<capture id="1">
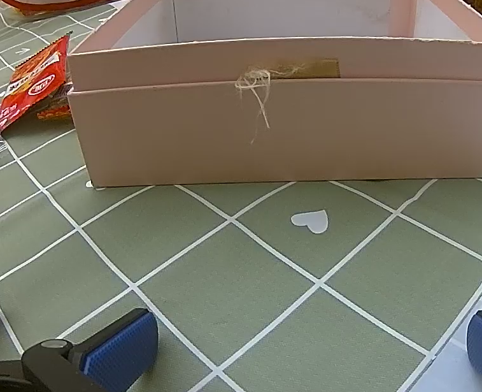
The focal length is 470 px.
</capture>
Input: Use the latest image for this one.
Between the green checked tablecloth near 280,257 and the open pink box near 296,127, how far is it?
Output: 0.056 m
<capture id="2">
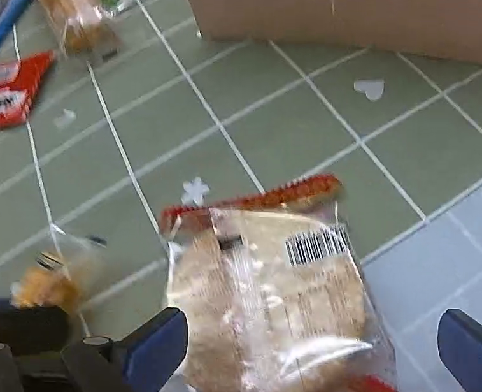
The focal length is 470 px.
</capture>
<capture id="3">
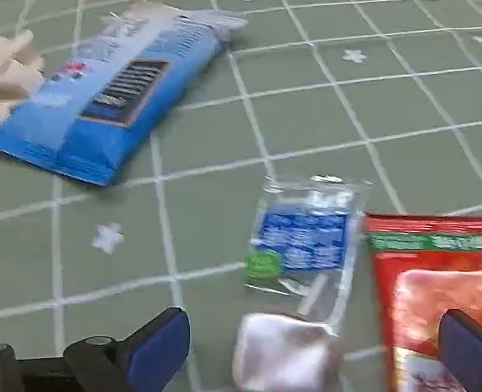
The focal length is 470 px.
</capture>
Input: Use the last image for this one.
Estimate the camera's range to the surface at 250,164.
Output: 0.216 m
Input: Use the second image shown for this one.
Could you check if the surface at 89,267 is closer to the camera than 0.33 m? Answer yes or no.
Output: yes
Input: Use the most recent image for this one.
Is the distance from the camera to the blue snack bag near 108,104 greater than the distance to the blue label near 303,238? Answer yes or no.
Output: yes
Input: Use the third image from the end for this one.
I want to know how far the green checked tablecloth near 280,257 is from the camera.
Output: 0.180 m
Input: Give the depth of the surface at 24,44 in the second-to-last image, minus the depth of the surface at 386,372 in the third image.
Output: 0.180 m
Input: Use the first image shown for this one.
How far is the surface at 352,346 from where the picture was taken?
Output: 0.146 m
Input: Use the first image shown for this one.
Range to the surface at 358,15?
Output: 0.347 m
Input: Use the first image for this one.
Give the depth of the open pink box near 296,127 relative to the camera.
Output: 0.199 m
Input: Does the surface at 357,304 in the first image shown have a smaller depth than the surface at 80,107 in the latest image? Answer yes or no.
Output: yes
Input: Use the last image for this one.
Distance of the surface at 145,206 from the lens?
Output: 0.204 m
